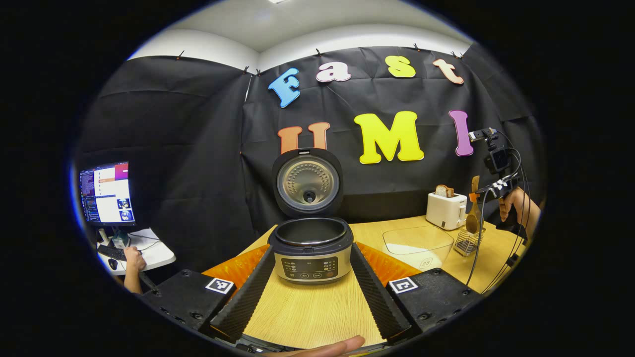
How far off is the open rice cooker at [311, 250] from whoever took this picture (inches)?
11 inches.

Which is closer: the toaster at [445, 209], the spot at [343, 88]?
The toaster at [445, 209].

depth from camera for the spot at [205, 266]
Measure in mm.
622 millimeters.

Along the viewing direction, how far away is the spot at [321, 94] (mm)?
826 millimeters.

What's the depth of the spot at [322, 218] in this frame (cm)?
46 centimeters.

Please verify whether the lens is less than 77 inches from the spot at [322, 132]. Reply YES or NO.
YES.

